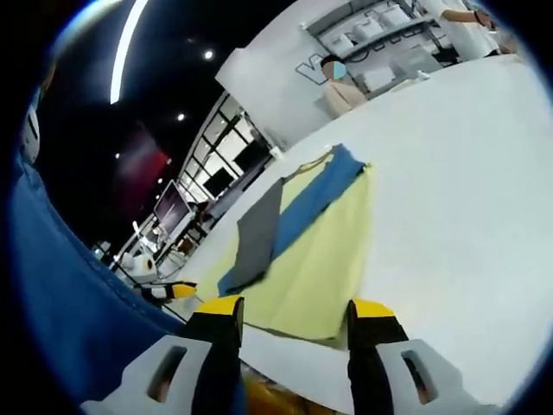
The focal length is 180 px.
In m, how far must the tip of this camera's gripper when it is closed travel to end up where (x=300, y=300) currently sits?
0.031

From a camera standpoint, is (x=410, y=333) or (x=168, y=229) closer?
(x=410, y=333)

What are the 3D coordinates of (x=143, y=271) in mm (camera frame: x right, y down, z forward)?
(-318, 121, 300)

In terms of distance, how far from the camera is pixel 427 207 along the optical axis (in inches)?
5.16

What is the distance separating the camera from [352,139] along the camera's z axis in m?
0.445

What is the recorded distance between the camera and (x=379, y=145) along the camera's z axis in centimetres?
29.8

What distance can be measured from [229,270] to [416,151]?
1.212ft

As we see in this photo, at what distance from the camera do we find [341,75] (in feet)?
3.854

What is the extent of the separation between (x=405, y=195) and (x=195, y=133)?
17.887ft

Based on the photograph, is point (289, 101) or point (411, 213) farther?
point (289, 101)

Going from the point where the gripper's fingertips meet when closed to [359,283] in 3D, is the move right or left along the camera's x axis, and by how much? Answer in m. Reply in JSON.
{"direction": "right", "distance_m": 0.044}

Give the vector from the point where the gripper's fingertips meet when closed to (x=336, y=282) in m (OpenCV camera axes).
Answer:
(0.029, 0.000, 0.014)

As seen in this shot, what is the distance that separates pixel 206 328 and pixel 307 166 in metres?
0.485

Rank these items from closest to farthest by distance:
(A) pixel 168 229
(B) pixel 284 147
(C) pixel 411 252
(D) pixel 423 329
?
(D) pixel 423 329, (C) pixel 411 252, (A) pixel 168 229, (B) pixel 284 147

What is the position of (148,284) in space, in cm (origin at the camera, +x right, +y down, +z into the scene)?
(-30.5, 14.8, 29.4)

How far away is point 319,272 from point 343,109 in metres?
1.487

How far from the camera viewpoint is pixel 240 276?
26.8cm

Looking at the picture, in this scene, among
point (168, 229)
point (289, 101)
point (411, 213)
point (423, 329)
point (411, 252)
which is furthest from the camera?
point (289, 101)

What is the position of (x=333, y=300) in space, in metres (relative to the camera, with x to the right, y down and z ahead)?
(0.036, 0.065, 0.128)

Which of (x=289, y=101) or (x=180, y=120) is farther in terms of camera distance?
(x=180, y=120)

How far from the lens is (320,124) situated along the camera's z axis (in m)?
2.589

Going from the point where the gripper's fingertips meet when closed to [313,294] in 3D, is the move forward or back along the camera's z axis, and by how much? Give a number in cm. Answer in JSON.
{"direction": "forward", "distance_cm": 2.1}

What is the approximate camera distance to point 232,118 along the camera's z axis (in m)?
3.741

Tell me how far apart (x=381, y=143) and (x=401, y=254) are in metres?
0.262

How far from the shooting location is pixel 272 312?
16.4cm

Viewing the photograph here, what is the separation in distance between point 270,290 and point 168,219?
110.4 centimetres

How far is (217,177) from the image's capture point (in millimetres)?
3121
